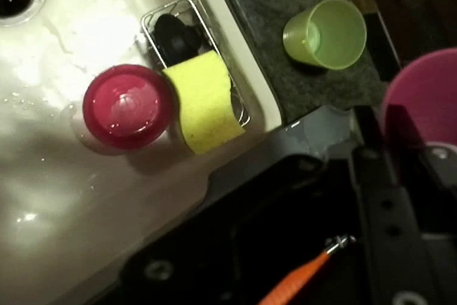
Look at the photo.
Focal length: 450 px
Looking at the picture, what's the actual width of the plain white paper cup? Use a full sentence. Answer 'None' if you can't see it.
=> None
Locate a yellow-green cup and estimate the distance from the camera (millimeters). Answer 'None' if you can't see it.
=> (328,35), 523 mm
Do you see a red-pink bowl anywhere?
=> yes
Point to a yellow sponge, then give the depth in millimeters. Answer 'None' if you can't see it.
=> (206,102), 559 mm
